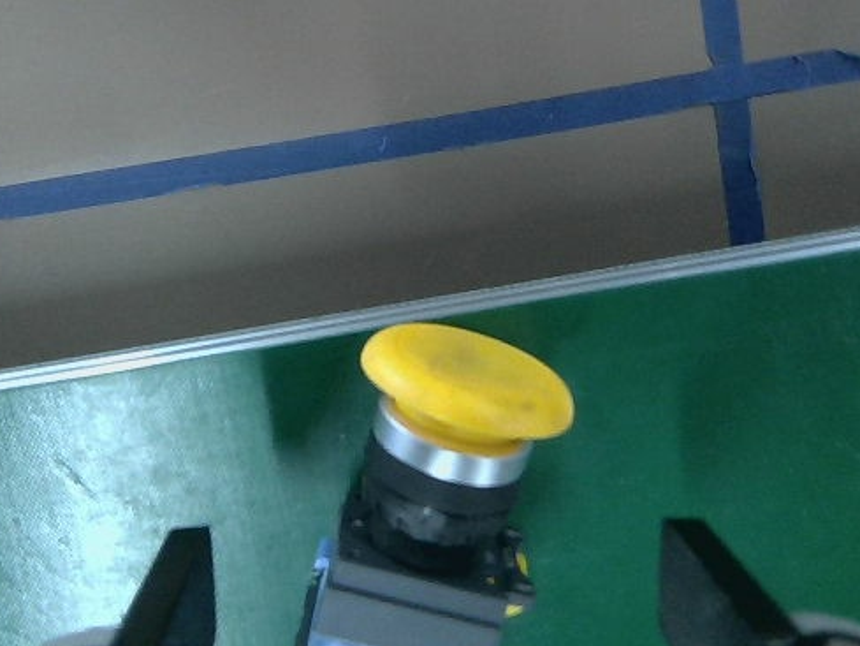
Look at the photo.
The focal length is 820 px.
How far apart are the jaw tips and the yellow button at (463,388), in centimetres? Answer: 3.4cm away.
